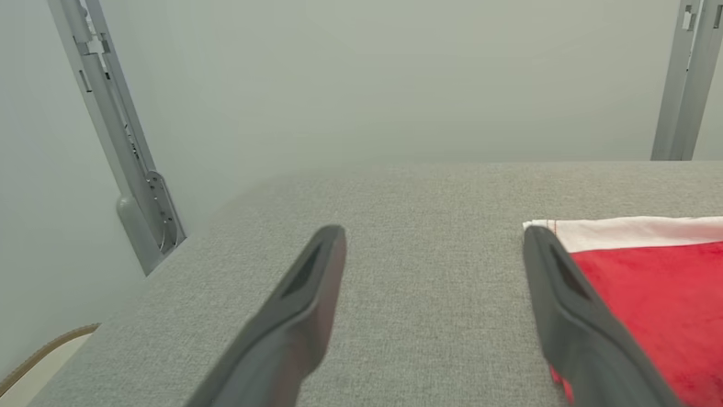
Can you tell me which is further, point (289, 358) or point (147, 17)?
point (147, 17)

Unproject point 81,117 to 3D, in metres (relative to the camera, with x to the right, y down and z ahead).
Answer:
(-0.438, -0.136, 0.753)

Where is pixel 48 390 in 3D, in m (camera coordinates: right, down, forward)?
(-0.211, 0.126, 0.317)

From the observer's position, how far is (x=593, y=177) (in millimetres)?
434

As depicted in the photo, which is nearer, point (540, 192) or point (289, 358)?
point (289, 358)

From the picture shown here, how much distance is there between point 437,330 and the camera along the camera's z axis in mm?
280

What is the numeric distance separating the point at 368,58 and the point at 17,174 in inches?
20.87

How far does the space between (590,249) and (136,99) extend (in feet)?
2.85

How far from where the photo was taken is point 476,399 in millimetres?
236

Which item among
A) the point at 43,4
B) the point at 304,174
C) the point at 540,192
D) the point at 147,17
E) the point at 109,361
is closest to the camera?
the point at 109,361

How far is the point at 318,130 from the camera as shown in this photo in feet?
2.80

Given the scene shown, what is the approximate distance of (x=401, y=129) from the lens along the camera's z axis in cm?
81.7

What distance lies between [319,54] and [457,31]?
0.778 ft

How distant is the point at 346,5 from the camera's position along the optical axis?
737 mm

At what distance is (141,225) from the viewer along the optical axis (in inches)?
34.46

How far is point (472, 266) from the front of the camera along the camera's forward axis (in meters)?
0.33

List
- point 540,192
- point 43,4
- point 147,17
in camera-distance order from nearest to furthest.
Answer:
point 540,192, point 43,4, point 147,17

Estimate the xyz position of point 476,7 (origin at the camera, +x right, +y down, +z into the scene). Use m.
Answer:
(0.180, -0.308, 0.695)

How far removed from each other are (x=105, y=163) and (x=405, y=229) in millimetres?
632

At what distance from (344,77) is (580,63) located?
1.290ft

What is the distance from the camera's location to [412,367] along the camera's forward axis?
10.22 inches

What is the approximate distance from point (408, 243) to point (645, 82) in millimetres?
580

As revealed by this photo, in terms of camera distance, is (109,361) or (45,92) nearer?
(109,361)
